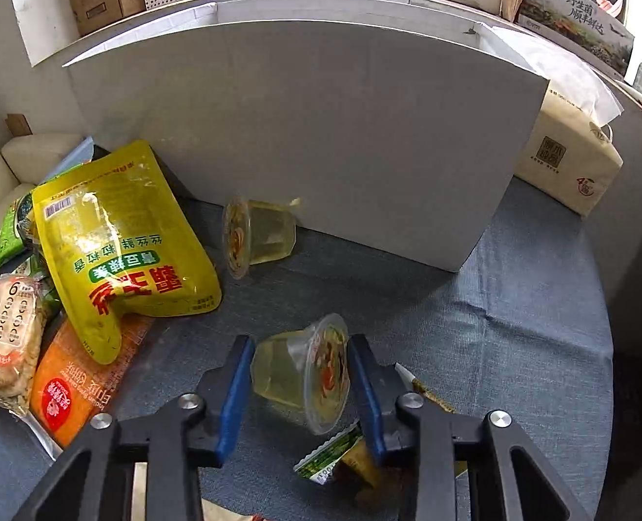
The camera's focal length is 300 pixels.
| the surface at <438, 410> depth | 73 millimeters |
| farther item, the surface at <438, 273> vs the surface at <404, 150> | the surface at <438, 273> |
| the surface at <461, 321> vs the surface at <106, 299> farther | the surface at <461, 321> |
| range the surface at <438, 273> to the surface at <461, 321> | 32 millimeters |
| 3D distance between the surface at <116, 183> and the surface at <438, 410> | 194 millimeters |
